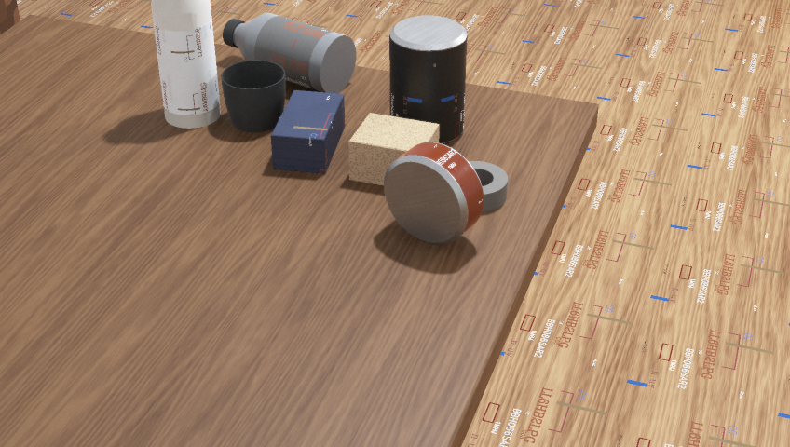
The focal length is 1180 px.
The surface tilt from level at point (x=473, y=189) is 66 degrees.
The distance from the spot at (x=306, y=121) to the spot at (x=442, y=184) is 20 cm.
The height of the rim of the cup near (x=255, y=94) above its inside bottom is 4 cm.
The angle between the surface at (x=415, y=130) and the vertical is 90 degrees.
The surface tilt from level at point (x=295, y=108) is 0 degrees.
